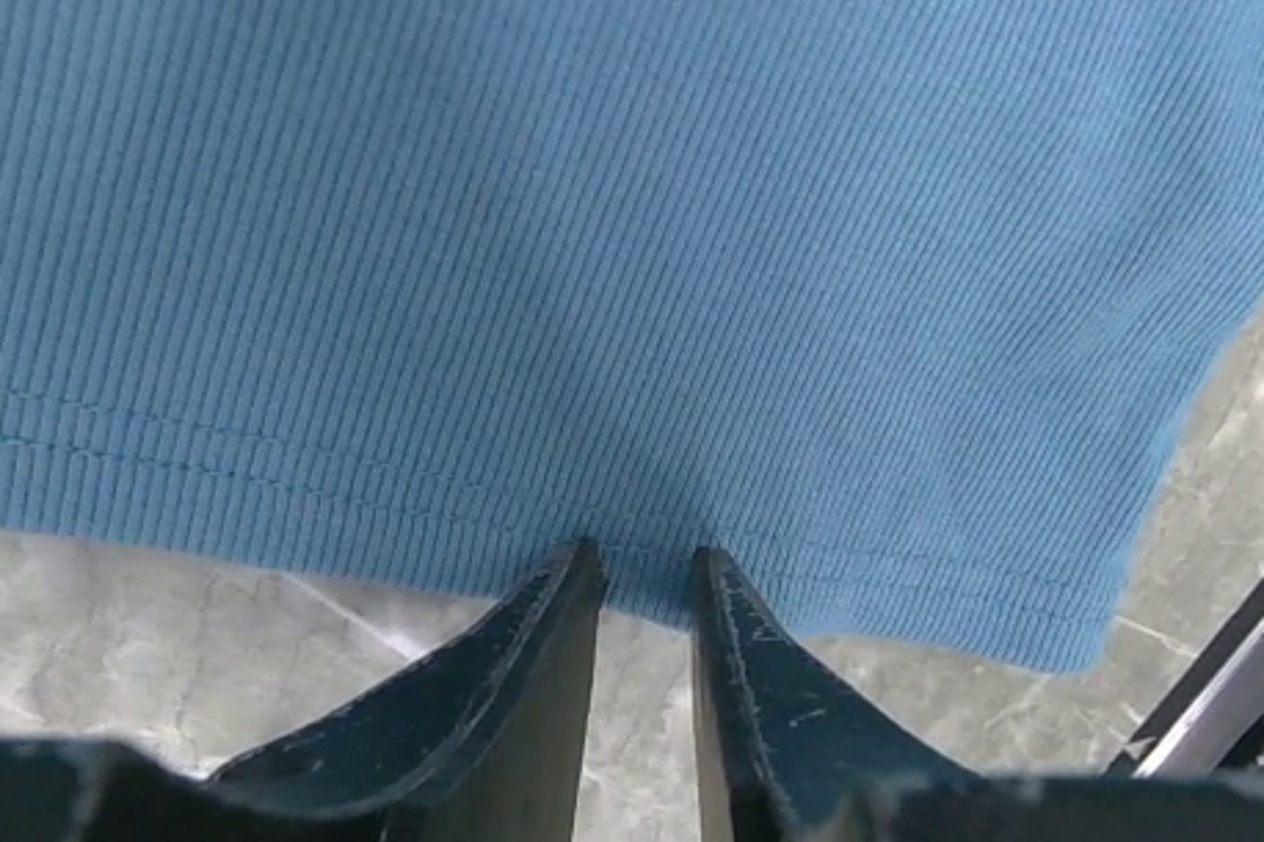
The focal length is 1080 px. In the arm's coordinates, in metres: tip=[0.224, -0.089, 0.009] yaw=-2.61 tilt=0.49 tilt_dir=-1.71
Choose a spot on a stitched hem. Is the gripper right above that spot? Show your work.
Stitched hem: pixel (547, 525)
Where the gripper would land: (632, 561)
Offset right in the image ~ -0.012 m
Offset up in the image ~ 0.008 m
Image right, in the arm's axes = (cos(yaw), sin(yaw)) = (cos(-2.61), sin(-2.61)) = (-0.862, -0.507)
Image up, in the arm's axes = (-sin(yaw), cos(yaw)) = (0.507, -0.862)
Move = offset right * image right + offset up * image up = -0.012 * (-0.862, -0.507) + 0.008 * (0.507, -0.862) = (0.014, -0.001) m
Goal = tip + move = (0.224, -0.089) + (0.014, -0.001) = (0.238, -0.090) m
Length of the move = sqrt(0.014**2 + (-0.001)**2) = 0.014 m
Lined up (within 0.02 m)? 0.014 < 0.02, so yes
